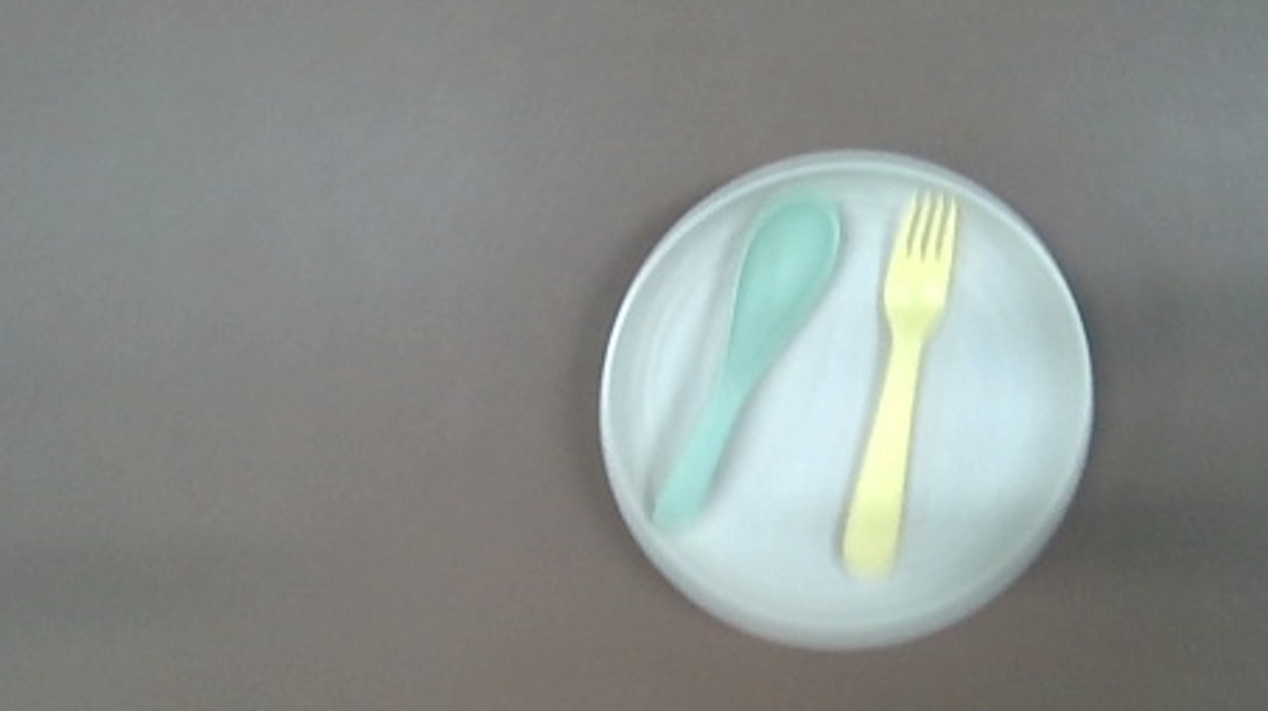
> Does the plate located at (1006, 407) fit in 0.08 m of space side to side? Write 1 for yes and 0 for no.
0
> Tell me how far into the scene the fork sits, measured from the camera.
0.446 m
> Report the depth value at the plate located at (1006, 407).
0.459 m
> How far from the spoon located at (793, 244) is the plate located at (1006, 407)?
0.114 m
